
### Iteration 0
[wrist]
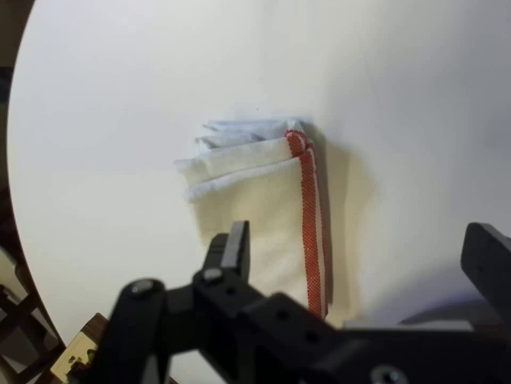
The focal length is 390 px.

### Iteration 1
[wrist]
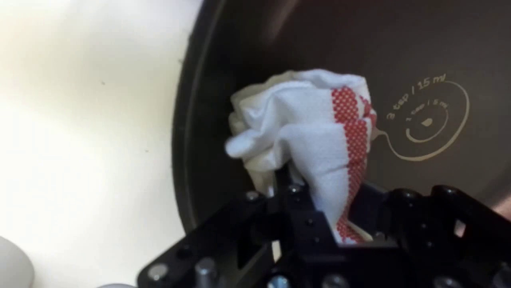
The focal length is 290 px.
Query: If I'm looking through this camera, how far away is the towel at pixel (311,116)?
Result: 13.1 centimeters.
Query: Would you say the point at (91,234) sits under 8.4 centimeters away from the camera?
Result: No.
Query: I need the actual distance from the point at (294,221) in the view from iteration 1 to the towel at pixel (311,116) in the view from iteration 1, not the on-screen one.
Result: 5.1 centimeters.
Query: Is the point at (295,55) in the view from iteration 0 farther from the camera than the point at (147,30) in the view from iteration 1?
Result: Yes.
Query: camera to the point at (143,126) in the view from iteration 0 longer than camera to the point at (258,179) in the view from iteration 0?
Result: Yes.
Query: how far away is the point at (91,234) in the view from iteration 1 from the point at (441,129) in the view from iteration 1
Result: 26.4 centimeters.
